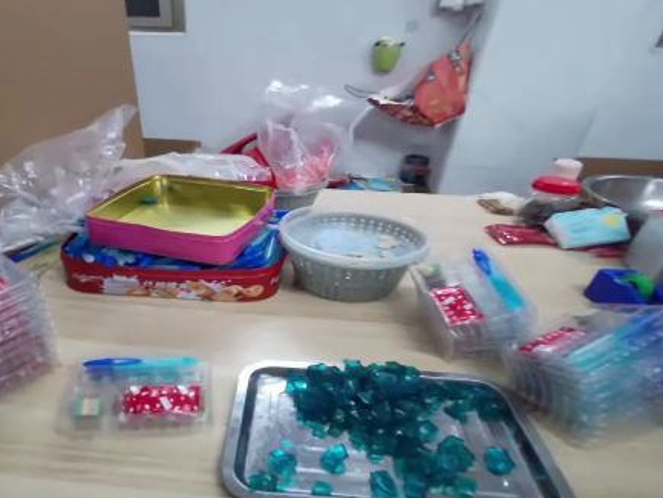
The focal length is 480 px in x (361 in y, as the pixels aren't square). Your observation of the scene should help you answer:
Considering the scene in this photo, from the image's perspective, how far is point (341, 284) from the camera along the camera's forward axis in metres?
0.716

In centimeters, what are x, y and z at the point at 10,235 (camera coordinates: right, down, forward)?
(-51.1, -2.9, 68.6)

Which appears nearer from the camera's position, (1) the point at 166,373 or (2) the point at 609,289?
(1) the point at 166,373

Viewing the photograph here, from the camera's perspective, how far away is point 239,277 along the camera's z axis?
27.73 inches

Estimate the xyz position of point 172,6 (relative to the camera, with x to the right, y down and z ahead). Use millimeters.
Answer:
(-615, -1236, 1741)

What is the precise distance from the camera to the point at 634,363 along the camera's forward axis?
1.754 ft

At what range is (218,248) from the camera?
0.651 metres

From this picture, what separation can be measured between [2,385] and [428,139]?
2091mm

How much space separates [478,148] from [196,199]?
4.513ft

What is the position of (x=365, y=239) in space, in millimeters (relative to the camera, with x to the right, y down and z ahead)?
(50, -22, 813)

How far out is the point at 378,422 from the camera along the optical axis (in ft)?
1.704

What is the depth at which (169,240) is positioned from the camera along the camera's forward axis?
64.5 cm

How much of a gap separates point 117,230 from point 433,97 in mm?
1506

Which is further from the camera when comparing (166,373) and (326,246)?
(326,246)

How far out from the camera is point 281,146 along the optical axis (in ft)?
3.014

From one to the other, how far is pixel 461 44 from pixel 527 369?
1.642 metres

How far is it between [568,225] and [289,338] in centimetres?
66.2

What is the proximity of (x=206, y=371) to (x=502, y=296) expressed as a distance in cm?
36.9

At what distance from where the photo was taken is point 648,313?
1.884 ft

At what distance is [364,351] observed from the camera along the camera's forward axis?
0.670 m
